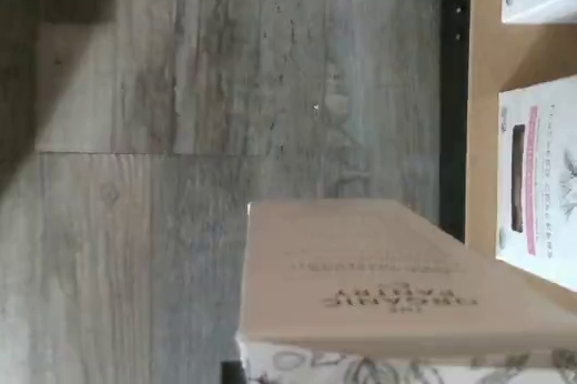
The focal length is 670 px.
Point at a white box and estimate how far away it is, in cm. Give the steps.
Location: (536, 240)
Edge pixels: (536, 86), (536, 274)
Apparent size = 274 - 86 = 188 px
True size ≈ 11.6 cm
Depth = focal length * true size / apparent size = 670 * 11.6 / 188 = 41.3 cm
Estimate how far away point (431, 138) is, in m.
0.553
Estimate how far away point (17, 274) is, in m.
0.546
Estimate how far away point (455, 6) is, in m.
0.536
